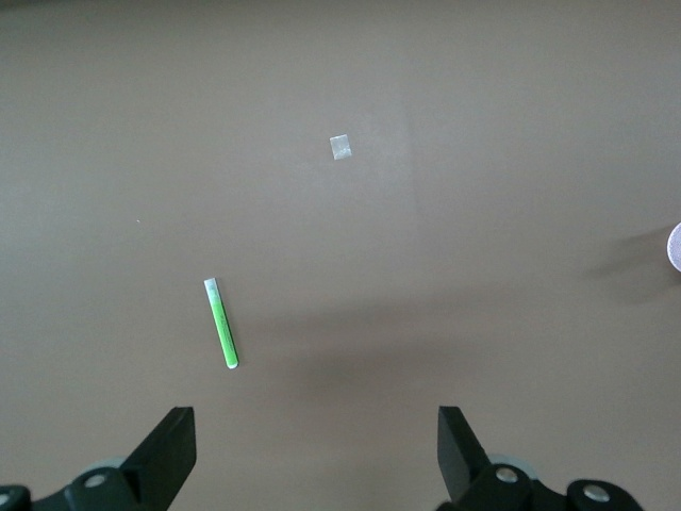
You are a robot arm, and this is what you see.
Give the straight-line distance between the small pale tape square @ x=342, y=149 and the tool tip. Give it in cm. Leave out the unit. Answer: 45
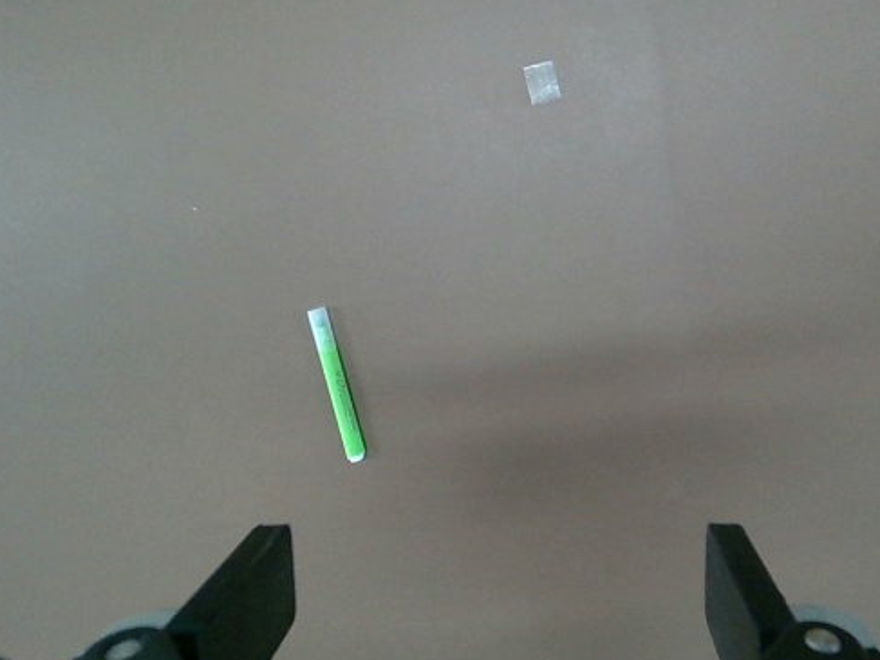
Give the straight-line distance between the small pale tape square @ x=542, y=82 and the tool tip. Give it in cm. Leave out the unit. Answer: 44
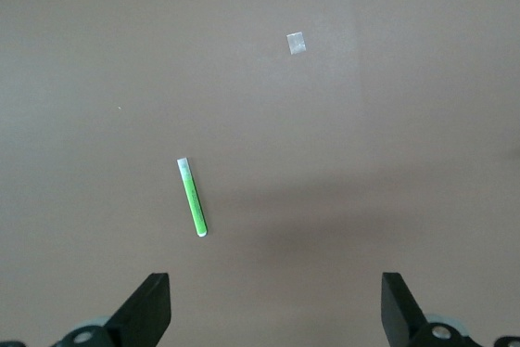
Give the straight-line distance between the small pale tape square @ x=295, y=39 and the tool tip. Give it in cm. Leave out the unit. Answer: 45
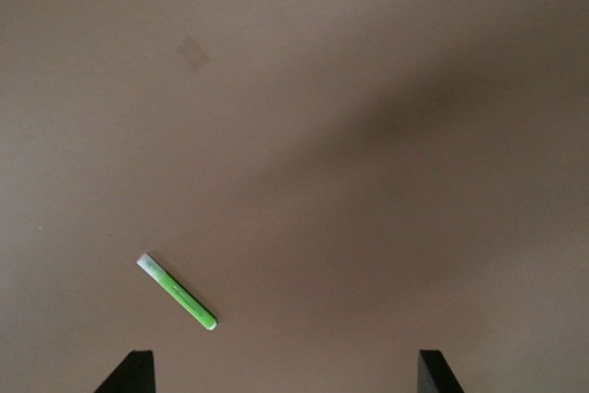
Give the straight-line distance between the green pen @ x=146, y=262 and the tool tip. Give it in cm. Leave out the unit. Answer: 43
